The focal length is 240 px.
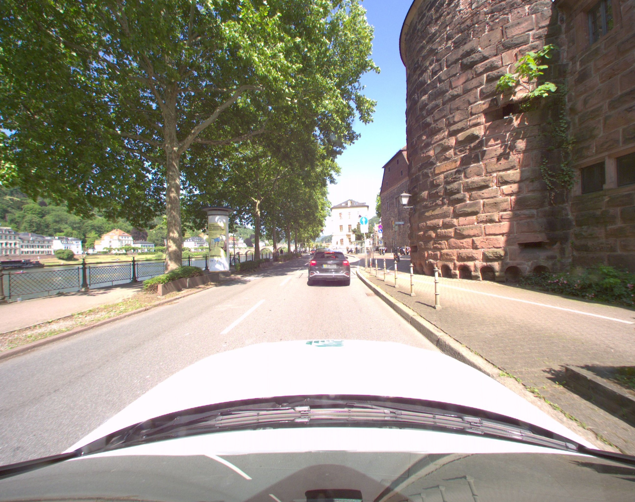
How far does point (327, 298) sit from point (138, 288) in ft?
26.8

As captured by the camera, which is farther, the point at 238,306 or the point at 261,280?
the point at 261,280

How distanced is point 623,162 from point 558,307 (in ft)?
21.8

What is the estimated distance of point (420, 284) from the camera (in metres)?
8.30

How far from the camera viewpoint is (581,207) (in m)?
7.02

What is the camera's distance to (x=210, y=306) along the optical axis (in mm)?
7090

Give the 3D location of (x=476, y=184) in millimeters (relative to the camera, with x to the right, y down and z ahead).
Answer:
(5470, -2260, 8417)

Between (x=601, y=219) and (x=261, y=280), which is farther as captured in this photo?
(x=261, y=280)

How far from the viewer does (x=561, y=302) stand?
5.14 m

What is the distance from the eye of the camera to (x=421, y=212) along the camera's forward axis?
10.5m

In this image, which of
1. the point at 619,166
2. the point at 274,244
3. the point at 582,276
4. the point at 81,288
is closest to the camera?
the point at 582,276

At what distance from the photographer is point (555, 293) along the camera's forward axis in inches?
252

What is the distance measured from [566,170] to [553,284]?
3560 millimetres

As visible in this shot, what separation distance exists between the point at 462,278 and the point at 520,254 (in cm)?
197

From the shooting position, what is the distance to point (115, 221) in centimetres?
1624

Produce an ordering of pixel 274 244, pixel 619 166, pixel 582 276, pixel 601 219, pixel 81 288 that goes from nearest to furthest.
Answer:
pixel 582 276, pixel 601 219, pixel 619 166, pixel 81 288, pixel 274 244

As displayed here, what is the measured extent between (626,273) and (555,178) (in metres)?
3.28

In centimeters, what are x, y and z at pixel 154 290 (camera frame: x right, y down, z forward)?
(-602, 145, 857)

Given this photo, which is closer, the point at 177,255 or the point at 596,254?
the point at 596,254

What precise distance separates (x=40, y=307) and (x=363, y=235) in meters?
44.1

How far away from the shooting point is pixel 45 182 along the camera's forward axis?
842 cm

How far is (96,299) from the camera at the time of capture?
8051mm

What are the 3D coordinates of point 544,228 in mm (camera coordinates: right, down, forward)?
(7058, -661, 7534)
